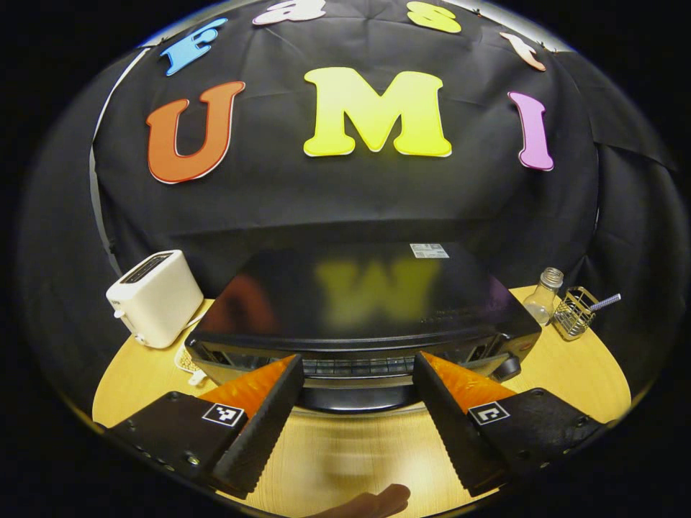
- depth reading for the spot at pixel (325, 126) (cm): 42
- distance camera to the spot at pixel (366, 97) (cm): 39
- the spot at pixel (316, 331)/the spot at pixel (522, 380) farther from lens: spot at pixel (522, 380)
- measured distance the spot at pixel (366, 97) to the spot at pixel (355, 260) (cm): 43
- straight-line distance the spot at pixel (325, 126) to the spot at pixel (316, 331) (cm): 46
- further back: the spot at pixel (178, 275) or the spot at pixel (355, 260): spot at pixel (178, 275)
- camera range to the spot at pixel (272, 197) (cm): 48
